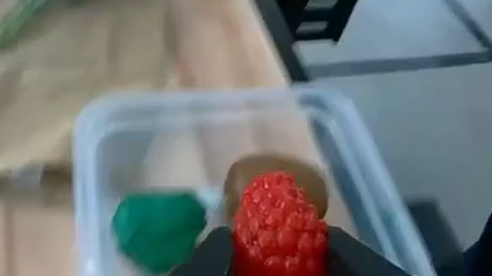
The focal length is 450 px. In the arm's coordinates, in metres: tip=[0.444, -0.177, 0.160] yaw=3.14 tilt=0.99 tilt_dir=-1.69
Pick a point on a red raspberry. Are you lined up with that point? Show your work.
Red raspberry: pixel (280, 232)
Spot straight below the gripper: (284, 251)
Offset right in the picture ≈ -0.004 m
Offset up in the picture ≈ -0.002 m
Picture right, in the arm's axes = (cos(yaw), sin(yaw)) = (cos(3.14), sin(3.14)) = (-1.000, 0.002)
Picture up, in the arm's axes = (-sin(yaw), cos(yaw)) = (-0.002, -1.000)
Move = offset right · picture right + offset up · picture up = -0.004 · (-1.000, 0.002) + (-0.002) · (-0.002, -1.000) = (0.004, 0.002) m
New position = tip + move = (0.444, -0.177) + (0.004, 0.002) = (0.448, -0.175) m
Length of the move = √(0.004² + 0.002²) = 0.004 m
Lined up (within 0.02 m)? 0.004 < 0.02, so yes
